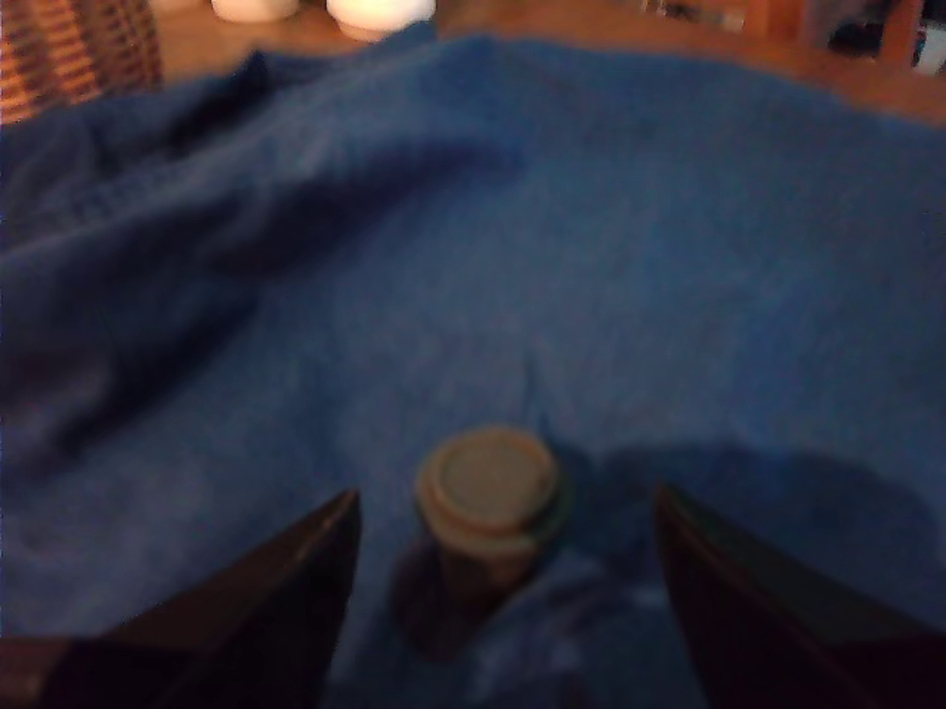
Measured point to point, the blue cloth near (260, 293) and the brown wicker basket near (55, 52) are 16.3 cm apart.
